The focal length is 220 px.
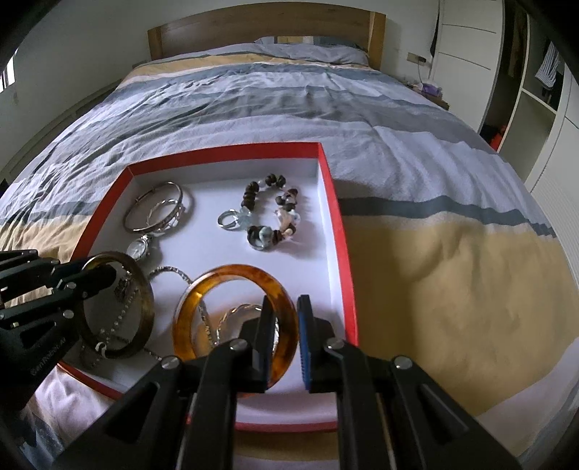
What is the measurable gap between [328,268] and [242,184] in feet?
0.373

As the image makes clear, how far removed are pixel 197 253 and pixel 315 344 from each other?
0.118 metres

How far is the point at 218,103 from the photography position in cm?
37.9

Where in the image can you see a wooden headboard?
(261, 25)

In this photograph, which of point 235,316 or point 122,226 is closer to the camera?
point 235,316

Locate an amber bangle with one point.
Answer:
(220, 274)

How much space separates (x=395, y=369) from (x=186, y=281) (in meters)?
0.139

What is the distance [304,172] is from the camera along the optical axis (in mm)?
199

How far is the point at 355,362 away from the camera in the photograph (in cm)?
6.6

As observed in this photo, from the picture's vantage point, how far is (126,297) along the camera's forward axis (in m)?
0.135

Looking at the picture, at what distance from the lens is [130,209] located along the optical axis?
189mm

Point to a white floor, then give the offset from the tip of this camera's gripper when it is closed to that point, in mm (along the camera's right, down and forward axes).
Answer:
[203, 231], offset (-69, -46, 43)

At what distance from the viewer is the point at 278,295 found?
0.374 feet

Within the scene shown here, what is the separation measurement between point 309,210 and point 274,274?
64 millimetres

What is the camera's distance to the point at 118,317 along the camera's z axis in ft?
0.408

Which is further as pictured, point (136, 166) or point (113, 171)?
point (113, 171)

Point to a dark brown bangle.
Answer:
(144,300)

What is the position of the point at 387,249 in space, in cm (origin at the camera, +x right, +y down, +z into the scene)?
(7.6, 0.5, 15.6)

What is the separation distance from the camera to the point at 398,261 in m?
0.149

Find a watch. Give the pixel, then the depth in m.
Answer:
(137, 248), 0.157 m

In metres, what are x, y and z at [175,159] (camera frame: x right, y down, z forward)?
(-0.109, -0.082, 0.188)

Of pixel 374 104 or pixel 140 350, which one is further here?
pixel 374 104

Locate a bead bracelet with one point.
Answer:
[267,202]
